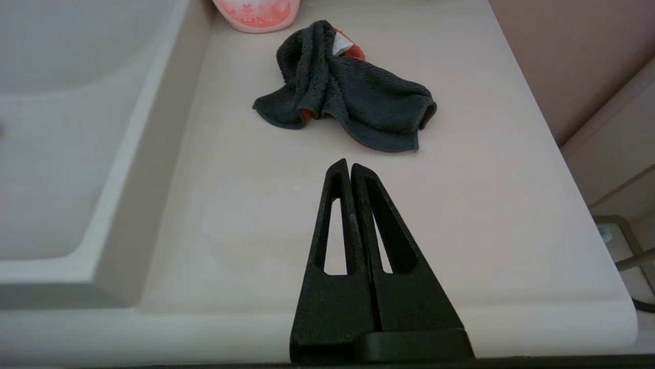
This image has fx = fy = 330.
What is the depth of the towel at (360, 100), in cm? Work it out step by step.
Real span ≈ 16.6 cm
Endpoints: (277, 62), (421, 129)
Span in the image = √((421 - 277)² + (129 - 62)²) = 159 px
Depth = focal length × real span / span in the image = 330 × 16.6 / 159 = 34.5 cm
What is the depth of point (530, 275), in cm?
25.8
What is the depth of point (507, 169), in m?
0.31
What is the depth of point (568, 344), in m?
0.23
